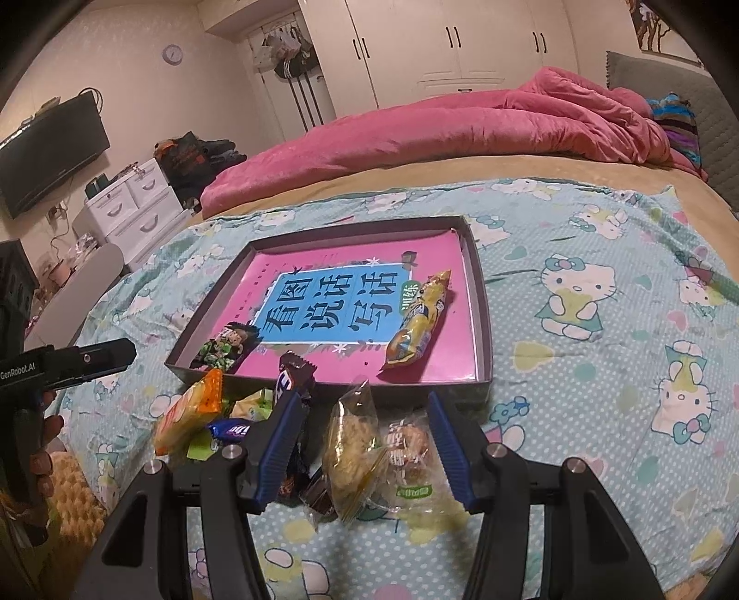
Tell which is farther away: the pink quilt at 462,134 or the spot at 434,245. The pink quilt at 462,134.
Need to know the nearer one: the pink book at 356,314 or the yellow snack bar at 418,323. The yellow snack bar.
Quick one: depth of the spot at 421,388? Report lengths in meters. About 0.173 m.
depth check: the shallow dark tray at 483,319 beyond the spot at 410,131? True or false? False.
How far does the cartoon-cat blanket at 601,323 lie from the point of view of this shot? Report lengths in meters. About 0.190 m.
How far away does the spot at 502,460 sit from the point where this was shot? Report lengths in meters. About 0.068 m.
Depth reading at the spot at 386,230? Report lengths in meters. About 0.344 m.
